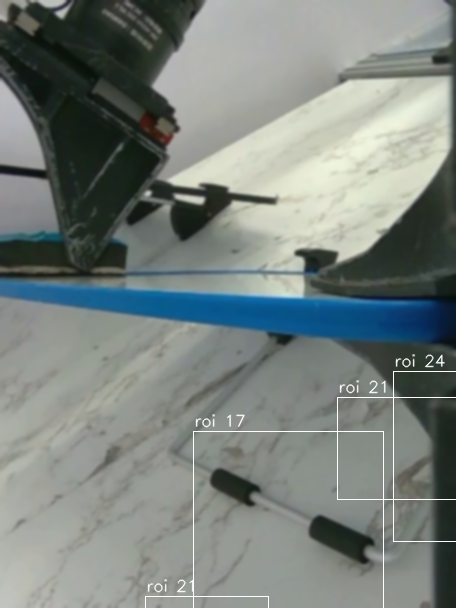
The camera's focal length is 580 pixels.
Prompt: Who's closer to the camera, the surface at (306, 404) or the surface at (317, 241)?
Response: The surface at (306, 404).

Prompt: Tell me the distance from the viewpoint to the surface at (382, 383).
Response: 0.30 m.

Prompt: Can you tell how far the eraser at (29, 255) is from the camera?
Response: 0.32 m.

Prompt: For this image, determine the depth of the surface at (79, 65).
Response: 0.29 m.

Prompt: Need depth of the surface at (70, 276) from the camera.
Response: 0.33 m.

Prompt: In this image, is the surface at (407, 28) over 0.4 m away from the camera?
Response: Yes.

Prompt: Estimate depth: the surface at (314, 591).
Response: 0.22 m.

